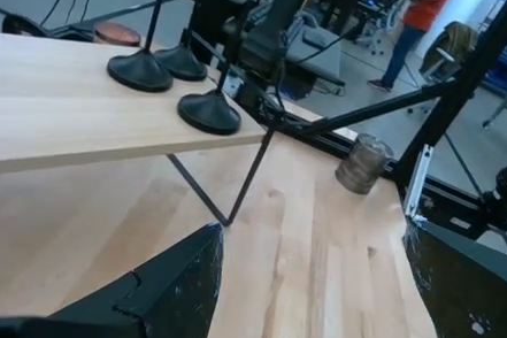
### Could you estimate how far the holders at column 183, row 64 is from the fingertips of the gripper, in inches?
15.1 inches

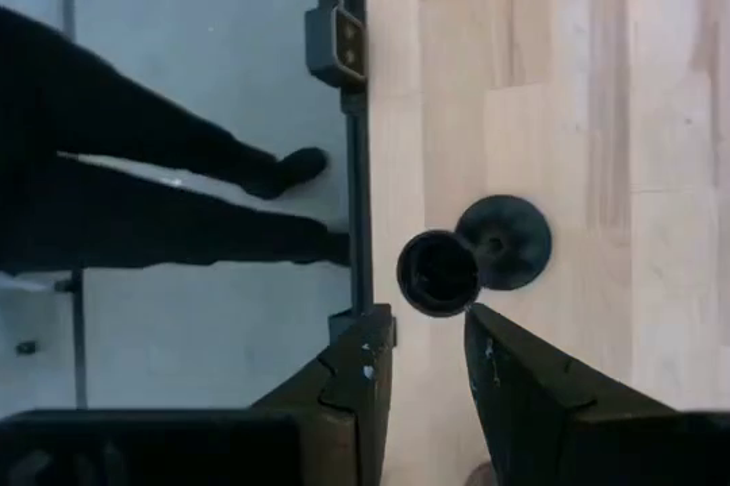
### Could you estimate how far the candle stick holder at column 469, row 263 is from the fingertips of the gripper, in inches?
2.3 inches

